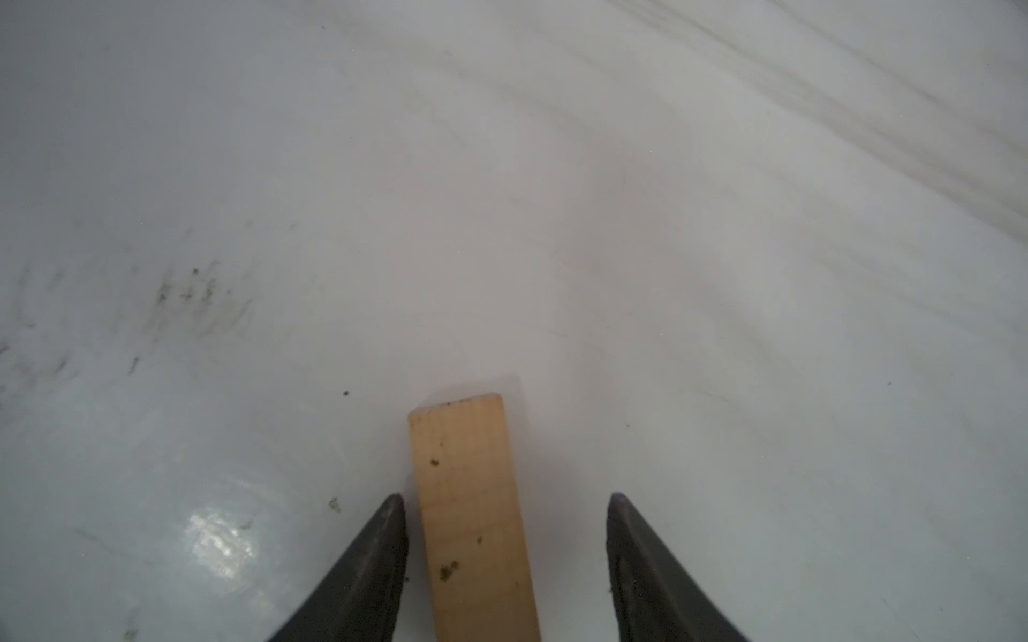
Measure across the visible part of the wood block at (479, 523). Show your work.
True size ≈ 2.4 cm
Edges: (424, 532), (521, 517)
Size in the image = √((521 - 424)² + (532 - 517)²) = 98 px
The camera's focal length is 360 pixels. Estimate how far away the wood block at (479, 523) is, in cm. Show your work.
Distance = focal length · true size / size in the image = 360 · 2.4 / 98 = 8.8 cm
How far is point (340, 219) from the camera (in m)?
0.107
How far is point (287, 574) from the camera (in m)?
0.092
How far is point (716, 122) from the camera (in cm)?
14.1
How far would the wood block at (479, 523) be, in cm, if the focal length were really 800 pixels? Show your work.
Distance = focal length · true size / size in the image = 800 · 2.4 / 98 = 19.6 cm
